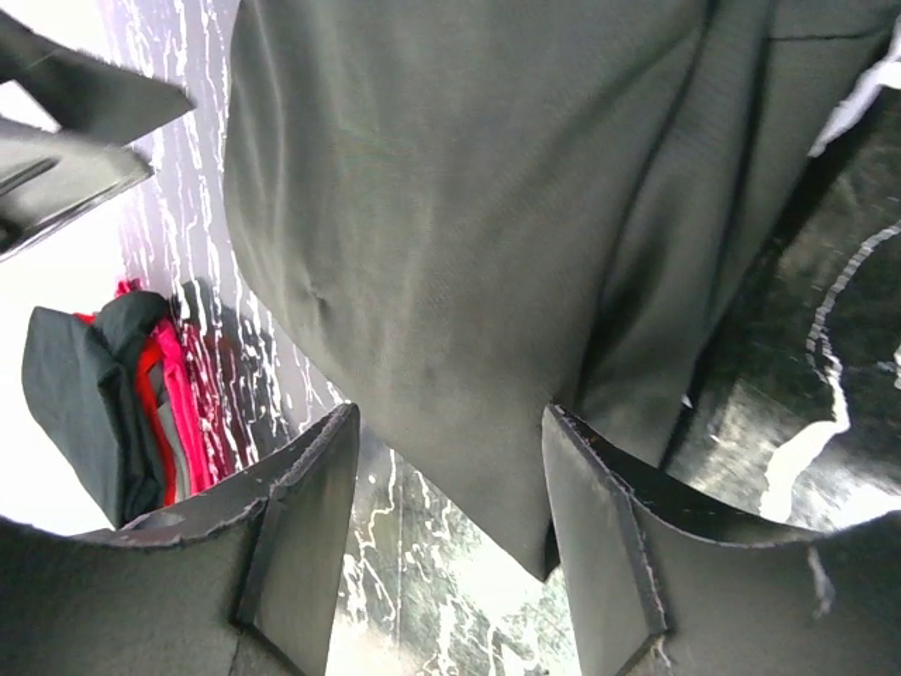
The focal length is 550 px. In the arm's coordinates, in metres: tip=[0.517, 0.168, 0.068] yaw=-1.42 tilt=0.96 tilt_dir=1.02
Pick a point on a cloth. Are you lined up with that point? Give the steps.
Cloth: pixel (501, 207)
Going straight down, the gripper lands at: (510, 391)
Error right in the image ≈ -0.007 m
Error up in the image ≈ 0.053 m
Image right, in the arm's axes = (cos(yaw), sin(yaw)) = (cos(-1.42), sin(-1.42)) = (0.150, -0.989)
Image up, in the arm's axes = (-sin(yaw), cos(yaw)) = (0.989, 0.150)
Move = error right × image right + error up × image up = -0.007 × (0.150, -0.989) + 0.053 × (0.989, 0.150) = (0.051, 0.015) m
Goal = tip + move = (0.517, 0.168) + (0.051, 0.015) = (0.568, 0.183) m
Length of the move = √(0.051² + 0.015²) = 0.053 m
Lined up (within 0.02 m)? 0.053 ≥ 0.02, so no
